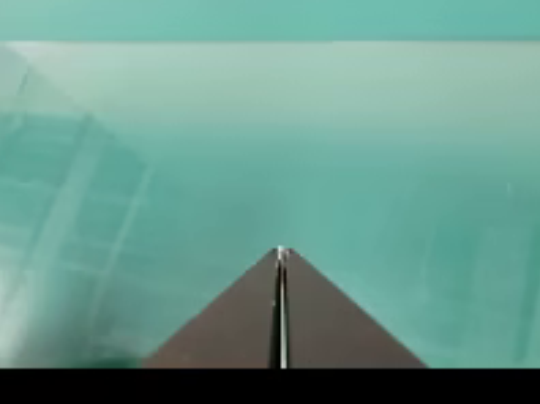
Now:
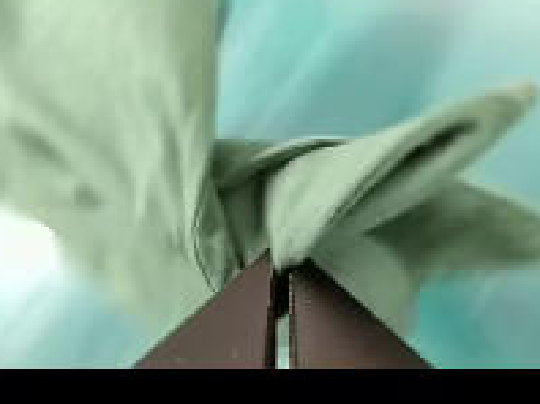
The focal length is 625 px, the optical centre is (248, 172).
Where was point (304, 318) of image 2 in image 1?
on the gripper
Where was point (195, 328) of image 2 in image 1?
on the gripper
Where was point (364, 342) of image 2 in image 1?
on the gripper
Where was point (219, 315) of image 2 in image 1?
on the gripper
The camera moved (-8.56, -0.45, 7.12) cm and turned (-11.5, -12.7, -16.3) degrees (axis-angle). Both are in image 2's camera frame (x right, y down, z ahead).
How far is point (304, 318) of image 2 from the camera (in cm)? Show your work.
Same point in image 1: it moves with the camera, so can't triangulate
Estimated depth ≈ 12.4 cm
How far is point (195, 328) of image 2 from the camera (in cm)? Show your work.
Same point in image 1: it moves with the camera, so can't triangulate
Estimated depth ≈ 11.8 cm
